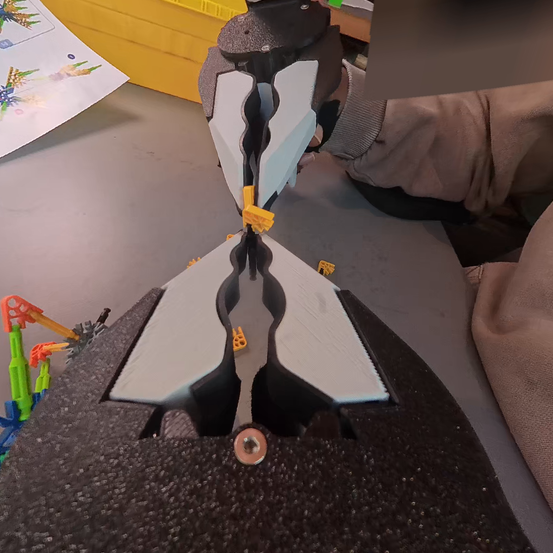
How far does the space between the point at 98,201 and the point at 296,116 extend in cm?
18.2

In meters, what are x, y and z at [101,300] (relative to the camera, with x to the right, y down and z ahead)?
(-0.117, 0.016, 0.182)

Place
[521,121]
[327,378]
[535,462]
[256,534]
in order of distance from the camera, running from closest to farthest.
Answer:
[256,534], [327,378], [535,462], [521,121]

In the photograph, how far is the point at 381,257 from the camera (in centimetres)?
29.4

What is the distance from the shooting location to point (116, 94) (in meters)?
0.339

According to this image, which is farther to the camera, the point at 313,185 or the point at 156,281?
the point at 313,185

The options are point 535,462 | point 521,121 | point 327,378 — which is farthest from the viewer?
point 521,121

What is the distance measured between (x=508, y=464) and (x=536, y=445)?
0.069 feet

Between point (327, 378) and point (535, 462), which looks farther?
point (535, 462)

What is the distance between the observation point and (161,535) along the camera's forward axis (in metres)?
0.042

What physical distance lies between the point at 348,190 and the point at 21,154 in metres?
0.338

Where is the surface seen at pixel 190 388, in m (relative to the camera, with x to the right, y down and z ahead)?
(-0.020, 0.026, 0.066)

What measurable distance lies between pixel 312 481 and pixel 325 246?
242 mm

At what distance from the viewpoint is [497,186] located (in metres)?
0.338

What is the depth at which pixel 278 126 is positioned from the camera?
0.153 m

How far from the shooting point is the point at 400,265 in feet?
0.967

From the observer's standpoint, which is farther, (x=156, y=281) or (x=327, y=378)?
(x=156, y=281)

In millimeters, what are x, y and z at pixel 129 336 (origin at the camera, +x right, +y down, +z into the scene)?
(-41, 17, 77)

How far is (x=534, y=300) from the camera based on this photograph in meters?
0.234

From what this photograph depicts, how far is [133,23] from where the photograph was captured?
1.004 ft

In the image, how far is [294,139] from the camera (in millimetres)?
151

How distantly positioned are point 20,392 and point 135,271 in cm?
10.7

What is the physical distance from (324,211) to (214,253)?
0.729ft
